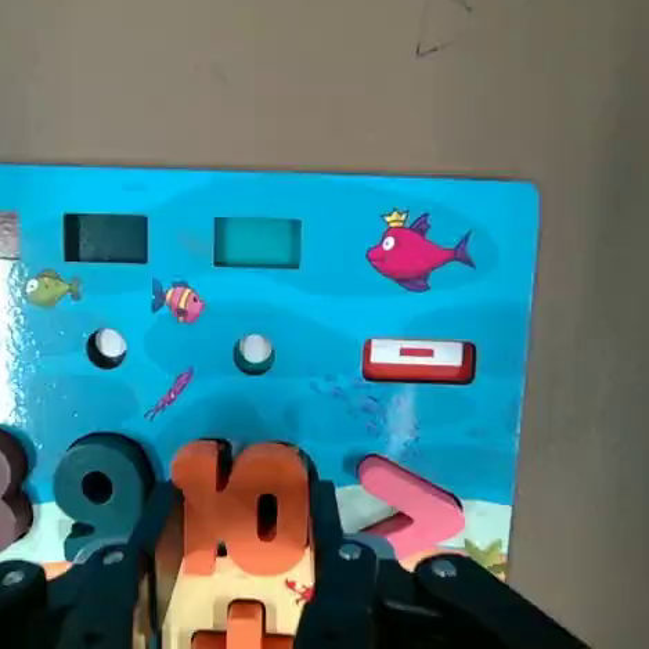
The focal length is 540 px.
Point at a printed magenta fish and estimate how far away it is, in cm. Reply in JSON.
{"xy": [186, 303], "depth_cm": 16.1}
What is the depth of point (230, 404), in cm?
16.4
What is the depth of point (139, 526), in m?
0.123
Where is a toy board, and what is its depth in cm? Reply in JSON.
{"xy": [35, 309], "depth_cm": 16.3}
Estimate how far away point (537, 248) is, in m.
0.159
